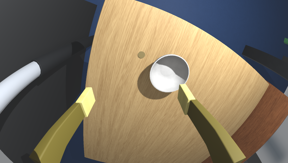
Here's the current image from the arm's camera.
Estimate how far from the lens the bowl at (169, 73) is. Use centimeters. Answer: ~42.6 centimeters
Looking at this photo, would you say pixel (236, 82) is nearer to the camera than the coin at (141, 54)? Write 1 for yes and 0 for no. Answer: 0
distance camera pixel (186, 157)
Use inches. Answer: ~30.3 inches
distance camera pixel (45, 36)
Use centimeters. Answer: ~43.5 centimeters
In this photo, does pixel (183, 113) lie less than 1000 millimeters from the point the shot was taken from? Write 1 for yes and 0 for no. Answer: 1
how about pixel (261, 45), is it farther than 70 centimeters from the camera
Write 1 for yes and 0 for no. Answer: 1
